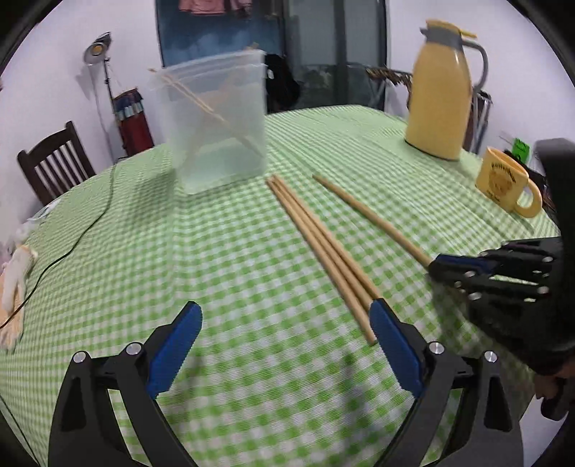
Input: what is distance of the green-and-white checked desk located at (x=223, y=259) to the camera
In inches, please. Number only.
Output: 7.6
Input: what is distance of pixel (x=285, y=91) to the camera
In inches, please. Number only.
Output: 36.0
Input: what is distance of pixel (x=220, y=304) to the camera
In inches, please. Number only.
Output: 6.3
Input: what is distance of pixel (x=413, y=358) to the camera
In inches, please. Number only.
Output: 2.6
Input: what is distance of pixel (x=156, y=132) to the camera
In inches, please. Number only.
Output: 54.6
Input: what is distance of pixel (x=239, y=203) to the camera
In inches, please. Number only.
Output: 10.0
